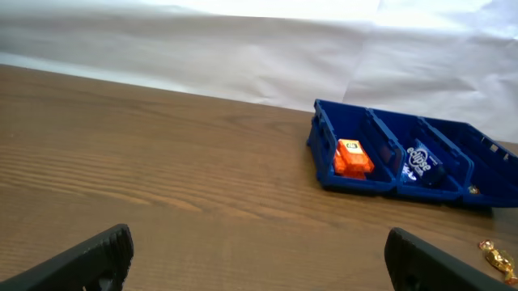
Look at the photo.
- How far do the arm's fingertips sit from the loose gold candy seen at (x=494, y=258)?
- 15.0 inches
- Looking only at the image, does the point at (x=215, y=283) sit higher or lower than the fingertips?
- lower
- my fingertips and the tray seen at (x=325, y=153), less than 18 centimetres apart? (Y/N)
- N
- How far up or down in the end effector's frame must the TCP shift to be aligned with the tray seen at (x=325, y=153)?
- down: 4.4 inches
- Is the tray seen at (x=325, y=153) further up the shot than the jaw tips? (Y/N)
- Y
